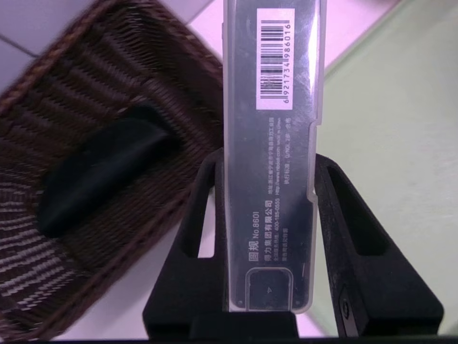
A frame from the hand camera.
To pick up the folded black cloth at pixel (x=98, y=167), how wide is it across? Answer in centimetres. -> approx. 6.4 cm
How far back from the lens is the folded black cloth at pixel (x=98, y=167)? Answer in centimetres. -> approx. 31.6 cm
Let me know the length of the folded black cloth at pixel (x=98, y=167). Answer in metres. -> approx. 0.174 m
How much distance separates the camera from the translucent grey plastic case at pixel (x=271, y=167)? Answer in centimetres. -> approx. 9.3 cm
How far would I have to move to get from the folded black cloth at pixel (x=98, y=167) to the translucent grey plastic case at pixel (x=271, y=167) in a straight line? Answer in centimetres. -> approx. 27.4 cm
